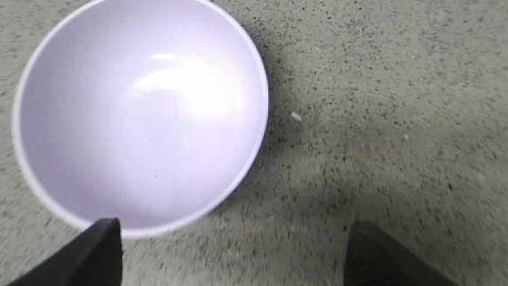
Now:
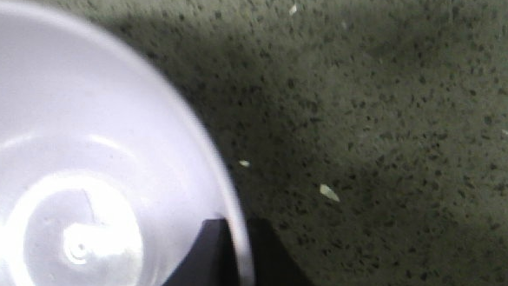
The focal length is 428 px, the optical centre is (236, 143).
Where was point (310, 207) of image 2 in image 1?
[286, 123]
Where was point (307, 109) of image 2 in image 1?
[286, 74]
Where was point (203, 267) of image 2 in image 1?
on the gripper
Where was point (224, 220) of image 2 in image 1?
on the gripper
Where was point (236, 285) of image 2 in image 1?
on the gripper
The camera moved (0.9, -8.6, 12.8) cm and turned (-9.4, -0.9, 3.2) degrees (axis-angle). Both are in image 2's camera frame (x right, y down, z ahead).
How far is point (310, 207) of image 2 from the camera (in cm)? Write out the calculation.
Match in image 1: (286, 123)
Lens distortion: small
With the camera's turn undone = (286, 123) rotated by (9.4, 0.9, -3.2) degrees = (291, 48)
Disparity in y = 48 - 207 = -159 px
Pixels from centre = 48 - 143 = -95 px
Depth = (focal length * move down - pixels from centre * move ahead) / disparity = (428 * (-8.6) - (-95) * 12.8) / (-159) = (-3680.8 - (-1216)) / (-159) = -2464.8 / (-159) = 15.5 cm
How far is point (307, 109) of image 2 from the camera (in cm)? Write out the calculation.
Match in image 1: (286, 74)
Lens distortion: small
With the camera's turn undone = (286, 74) rotated by (9.4, 0.9, -3.2) degrees = (289, -4)
Disparity in y = -4 - 109 = -113 px
Pixels from centre = -4 - 143 = -147 px
Depth = (focal length * move down - pixels from centre * move ahead) / disparity = (428 * (-8.6) - (-147) * 12.8) / (-113) = (-3680.8 - (-1881.6)) / (-113) = -1799.2 / (-113) = 15.9 cm
